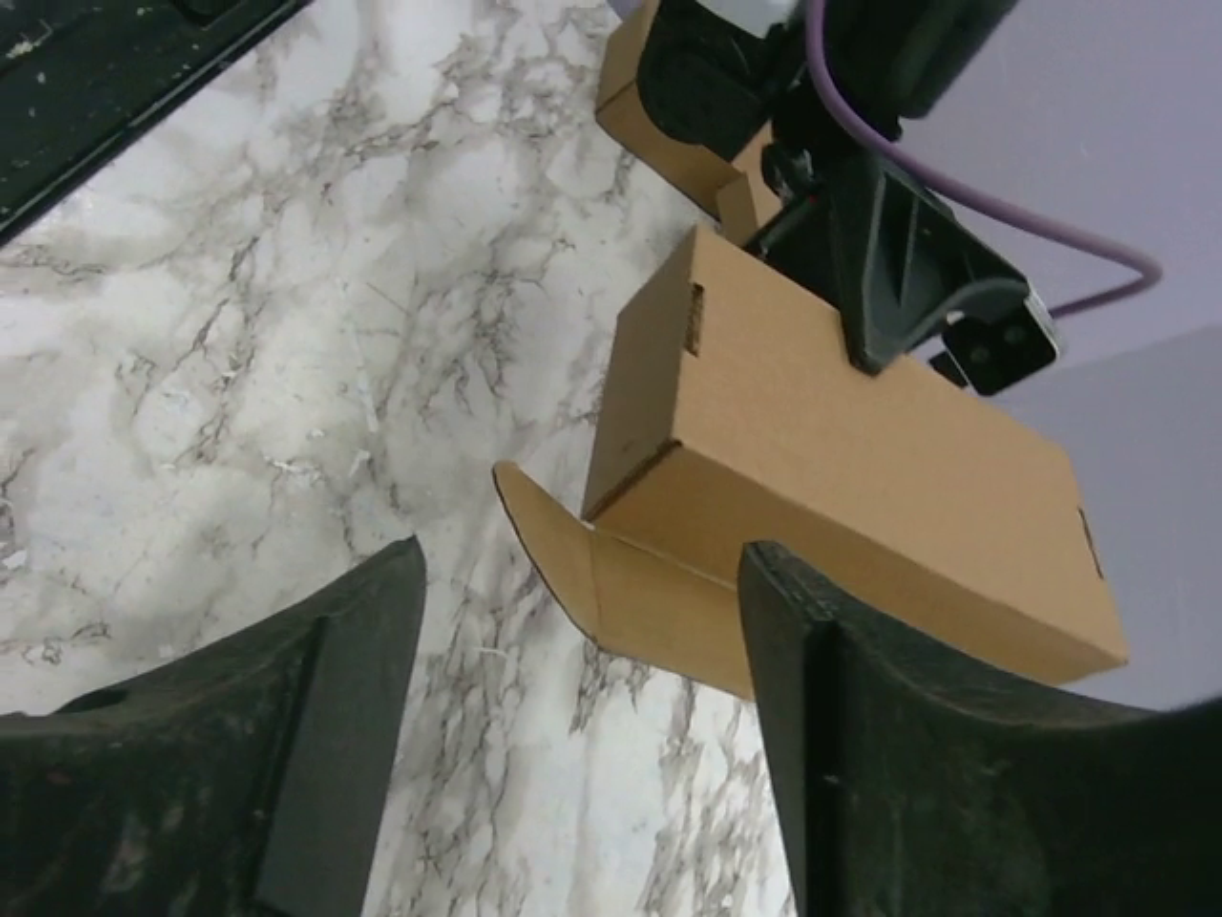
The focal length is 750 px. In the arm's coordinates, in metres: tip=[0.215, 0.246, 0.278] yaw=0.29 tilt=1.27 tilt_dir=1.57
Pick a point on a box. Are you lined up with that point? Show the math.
Box: pixel (739, 434)
Spot straight below the gripper: (187, 625)
Offset right in the picture ≈ 0.058 m
Offset up in the picture ≈ 0.038 m
Picture right, in the arm's axes = (cos(yaw), sin(yaw)) = (cos(0.29), sin(0.29)) = (0.958, 0.286)
Picture up, in the arm's axes = (-sin(yaw), cos(yaw)) = (-0.286, 0.958)
Move = offset right × picture right + offset up × picture up = 0.058 × (0.958, 0.286) + 0.038 × (-0.286, 0.958) = (0.045, 0.053) m
Goal = tip + move = (0.215, 0.246) + (0.045, 0.053) = (0.260, 0.299) m
Length of the move = √(0.045² + 0.053²) = 0.070 m
Lined up (within 0.02 m)? 0.070 ≥ 0.02, so no
